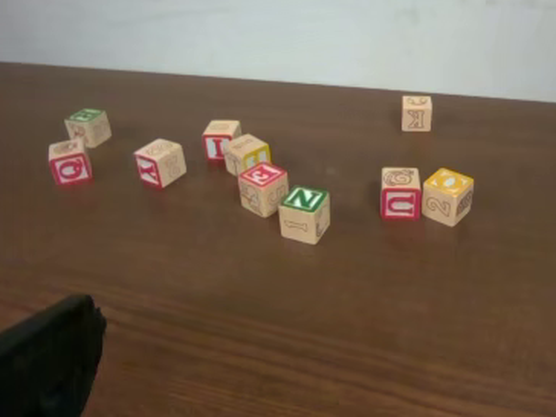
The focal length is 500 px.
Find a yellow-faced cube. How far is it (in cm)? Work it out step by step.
Location: (448, 197)
Edge pixels: (438, 221), (455, 172)
Size in the image = sqrt((455 - 438)**2 + (221 - 172)**2) = 52 px
Actual size ~ 4.1 cm
Distance = focal length * actual size / size in the image = 500 * 4.1 / 52 = 39.4 cm
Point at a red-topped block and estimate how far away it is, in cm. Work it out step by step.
Location: (263, 187)
Edge pixels: (263, 164), (263, 216)
Size in the image = 216 - 164 = 52 px
Actual size ~ 4.3 cm
Distance = focal length * actual size / size in the image = 500 * 4.3 / 52 = 41.3 cm
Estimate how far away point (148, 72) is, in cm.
71.1
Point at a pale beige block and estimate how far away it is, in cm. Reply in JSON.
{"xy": [419, 110], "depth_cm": 52.2}
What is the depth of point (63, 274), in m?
0.351
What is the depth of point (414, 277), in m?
0.343
